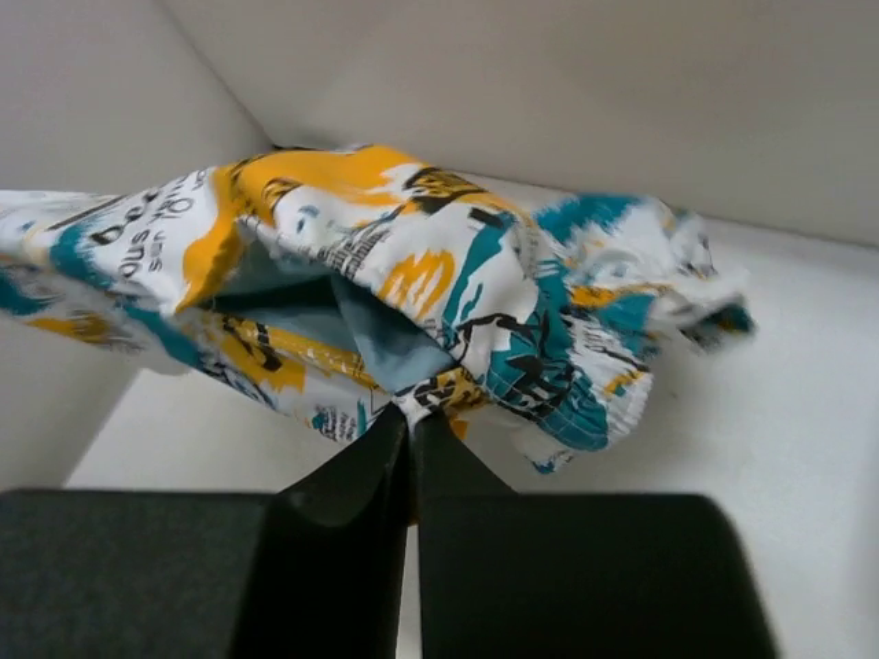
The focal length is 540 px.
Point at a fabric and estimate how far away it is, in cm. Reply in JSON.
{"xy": [361, 229], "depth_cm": 14.3}
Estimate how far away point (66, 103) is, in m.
0.684
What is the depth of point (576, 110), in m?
0.553
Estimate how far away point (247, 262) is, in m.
0.170
